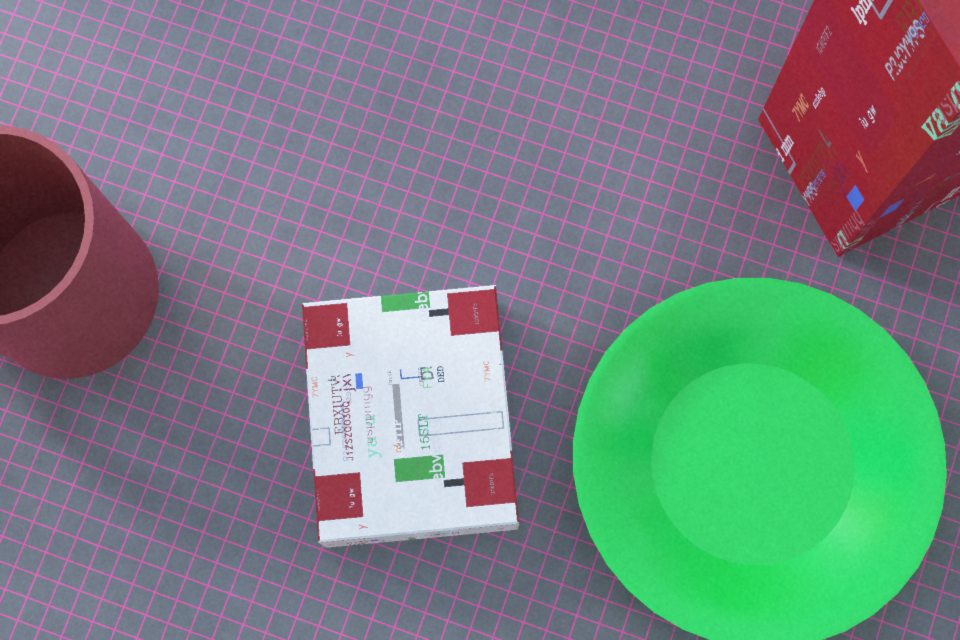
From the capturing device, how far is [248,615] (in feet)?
1.931

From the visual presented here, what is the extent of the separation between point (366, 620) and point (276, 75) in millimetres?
229

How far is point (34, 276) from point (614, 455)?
0.245m

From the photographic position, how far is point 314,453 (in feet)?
1.878

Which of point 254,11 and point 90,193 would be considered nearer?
point 90,193

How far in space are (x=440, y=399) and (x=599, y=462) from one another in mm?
66

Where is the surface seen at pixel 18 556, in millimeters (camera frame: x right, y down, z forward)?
(-181, 93, 595)

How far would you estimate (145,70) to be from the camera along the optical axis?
638 millimetres

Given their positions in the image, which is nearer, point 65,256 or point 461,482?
point 461,482

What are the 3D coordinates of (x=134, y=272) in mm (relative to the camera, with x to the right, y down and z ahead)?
(-132, -18, 577)

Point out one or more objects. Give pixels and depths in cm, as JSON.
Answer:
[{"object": "plate", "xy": [759, 461], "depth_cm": 59.4}]

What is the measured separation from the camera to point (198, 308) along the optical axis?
0.615 metres

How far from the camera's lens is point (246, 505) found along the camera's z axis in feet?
1.961

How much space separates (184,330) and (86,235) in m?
0.102

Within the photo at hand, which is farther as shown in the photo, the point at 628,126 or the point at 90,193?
the point at 628,126

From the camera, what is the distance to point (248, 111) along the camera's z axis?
633 mm

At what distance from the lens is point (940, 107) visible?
46.0cm

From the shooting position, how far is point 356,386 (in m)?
0.578
